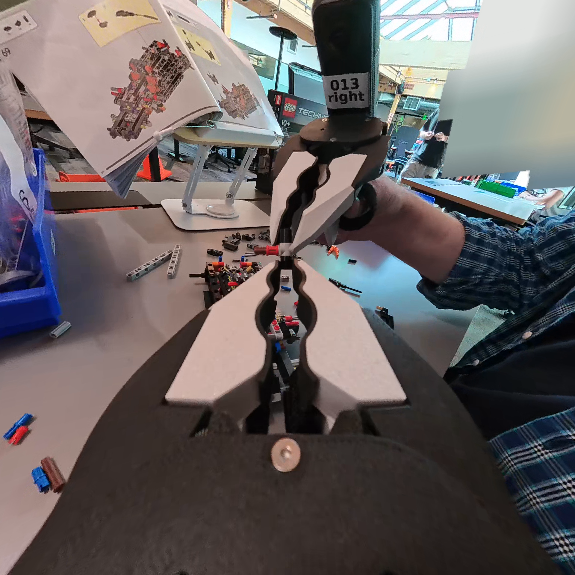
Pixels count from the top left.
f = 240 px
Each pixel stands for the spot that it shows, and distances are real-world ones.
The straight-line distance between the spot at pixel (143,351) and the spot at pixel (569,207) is 3.14 m.
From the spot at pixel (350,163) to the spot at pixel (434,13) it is 7.42 m.
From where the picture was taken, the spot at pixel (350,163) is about 0.19 m away.
